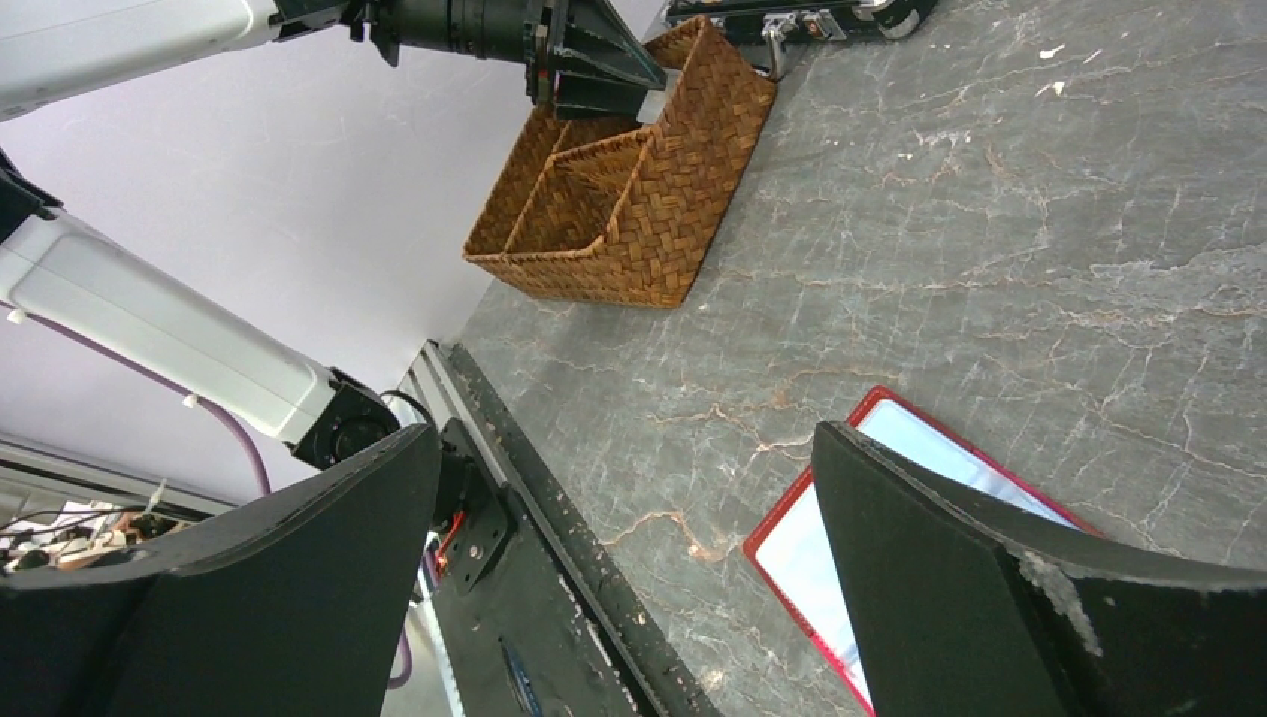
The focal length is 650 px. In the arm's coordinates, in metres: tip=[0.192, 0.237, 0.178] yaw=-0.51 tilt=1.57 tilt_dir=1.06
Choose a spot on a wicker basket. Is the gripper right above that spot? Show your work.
Wicker basket: pixel (570, 202)
Spot straight below the gripper: (946, 606)
Gap right in the picture: about -0.186 m
Gap up in the picture: about 0.371 m
Picture right, in the arm's axes = (cos(yaw), sin(yaw)) = (cos(-0.51), sin(-0.51)) = (0.873, -0.488)
Picture up, in the arm's axes = (-sin(yaw), cos(yaw)) = (0.488, 0.873)
Move = gap right * picture right + gap up * picture up = -0.186 * (0.873, -0.488) + 0.371 * (0.488, 0.873) = (0.019, 0.415) m
Target = tip + move = (0.192, 0.237) + (0.019, 0.415) = (0.211, 0.652) m
Distance to move = sqrt(0.019^2 + 0.415^2) = 0.415 m
Lined up (within 0.02 m)? 0.415 >= 0.02, so no
